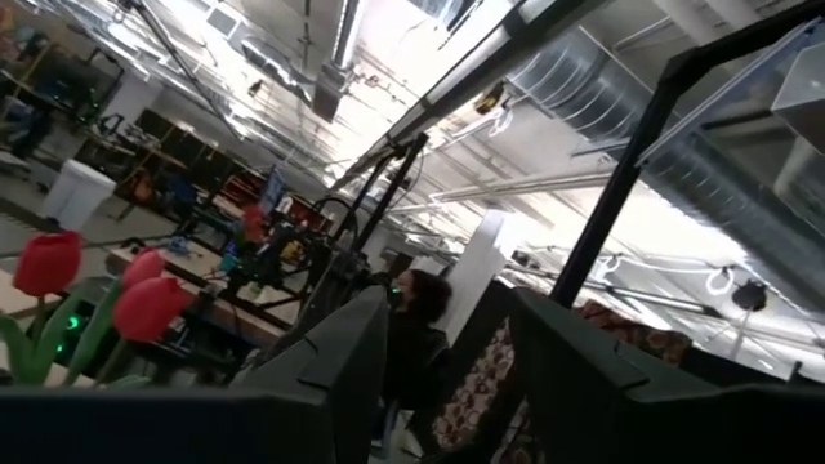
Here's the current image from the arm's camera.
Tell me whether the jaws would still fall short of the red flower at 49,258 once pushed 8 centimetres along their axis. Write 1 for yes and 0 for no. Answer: 1
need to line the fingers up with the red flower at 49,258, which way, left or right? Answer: left
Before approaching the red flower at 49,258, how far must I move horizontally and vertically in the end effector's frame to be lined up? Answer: left: 25.3 centimetres; down: 5.2 centimetres
